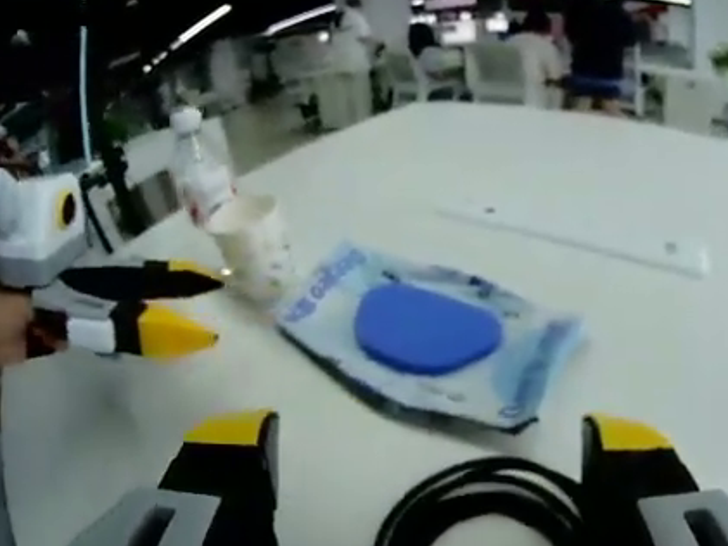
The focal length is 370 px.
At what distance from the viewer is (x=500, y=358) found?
214 mm

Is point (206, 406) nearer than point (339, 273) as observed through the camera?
Yes

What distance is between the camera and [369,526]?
0.154 m

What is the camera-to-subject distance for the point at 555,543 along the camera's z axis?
119 mm

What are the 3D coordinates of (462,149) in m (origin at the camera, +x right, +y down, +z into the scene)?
(0.162, -0.208, 0.575)

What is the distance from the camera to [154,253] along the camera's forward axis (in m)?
0.484

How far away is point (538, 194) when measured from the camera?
39.5 cm

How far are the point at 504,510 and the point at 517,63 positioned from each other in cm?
250.9

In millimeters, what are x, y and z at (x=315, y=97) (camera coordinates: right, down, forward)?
(-642, -2092, 4056)

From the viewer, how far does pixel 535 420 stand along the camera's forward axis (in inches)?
5.95

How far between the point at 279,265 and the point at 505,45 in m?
2.463

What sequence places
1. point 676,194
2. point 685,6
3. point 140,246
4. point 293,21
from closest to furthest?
1. point 676,194
2. point 140,246
3. point 685,6
4. point 293,21

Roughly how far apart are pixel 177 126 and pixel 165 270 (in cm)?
15.0

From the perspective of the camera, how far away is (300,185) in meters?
0.565

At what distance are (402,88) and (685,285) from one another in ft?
10.036

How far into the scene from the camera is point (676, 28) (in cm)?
253.5

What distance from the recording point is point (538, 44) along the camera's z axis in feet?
6.101

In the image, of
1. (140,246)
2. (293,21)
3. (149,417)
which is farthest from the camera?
(293,21)

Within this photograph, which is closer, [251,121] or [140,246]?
[140,246]

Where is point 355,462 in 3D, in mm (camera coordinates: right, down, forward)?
(-8, 106, 187)

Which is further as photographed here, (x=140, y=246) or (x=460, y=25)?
(x=460, y=25)

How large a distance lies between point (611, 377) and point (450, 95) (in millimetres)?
2912

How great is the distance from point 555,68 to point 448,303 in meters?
2.514
